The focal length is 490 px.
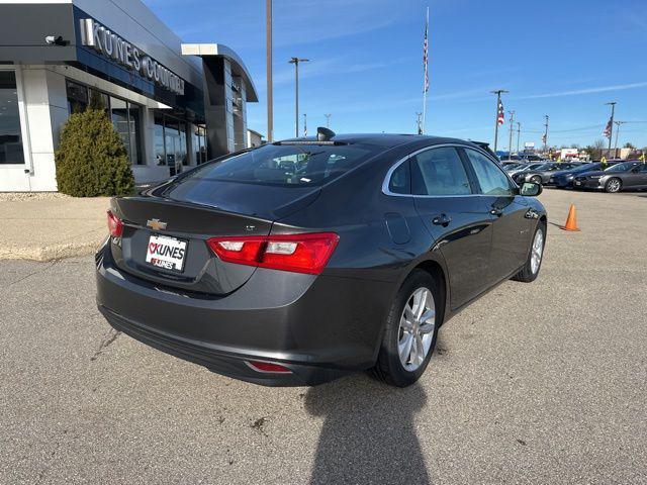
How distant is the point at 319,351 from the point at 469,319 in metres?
2.35

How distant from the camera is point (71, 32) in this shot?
38.6 ft

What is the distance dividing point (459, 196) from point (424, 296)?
0.97 m

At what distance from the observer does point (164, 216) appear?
2705 mm

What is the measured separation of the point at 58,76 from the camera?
43.8 feet

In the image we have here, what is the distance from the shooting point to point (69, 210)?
10.0 m

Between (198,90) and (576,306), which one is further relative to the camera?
(198,90)

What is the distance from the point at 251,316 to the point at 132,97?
60.5ft

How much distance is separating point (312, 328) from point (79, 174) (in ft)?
39.3

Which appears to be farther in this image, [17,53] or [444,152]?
[17,53]

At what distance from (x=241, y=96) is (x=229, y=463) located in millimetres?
28875

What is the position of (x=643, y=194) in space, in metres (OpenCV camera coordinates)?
(15.24, -2.29, 23.20)

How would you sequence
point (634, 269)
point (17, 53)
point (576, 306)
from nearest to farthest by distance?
point (576, 306), point (634, 269), point (17, 53)

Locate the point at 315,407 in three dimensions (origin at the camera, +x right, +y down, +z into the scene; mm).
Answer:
(-45, 982, 2895)

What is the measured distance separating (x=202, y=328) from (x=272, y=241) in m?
0.58

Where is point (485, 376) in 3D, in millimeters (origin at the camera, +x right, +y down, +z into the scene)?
(1101, 909, 3307)

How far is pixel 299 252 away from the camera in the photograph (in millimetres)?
2365

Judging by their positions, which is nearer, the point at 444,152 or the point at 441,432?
the point at 441,432

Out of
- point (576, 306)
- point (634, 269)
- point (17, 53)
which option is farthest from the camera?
point (17, 53)

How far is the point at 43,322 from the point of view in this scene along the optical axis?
416 centimetres

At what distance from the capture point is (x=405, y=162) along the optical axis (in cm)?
330

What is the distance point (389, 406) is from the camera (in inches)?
114

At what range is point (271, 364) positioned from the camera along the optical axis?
7.77ft
